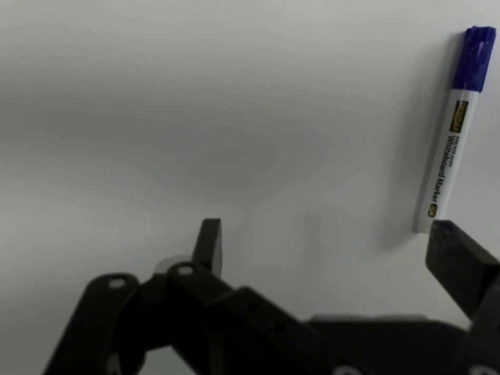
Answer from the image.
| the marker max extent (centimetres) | 13 |
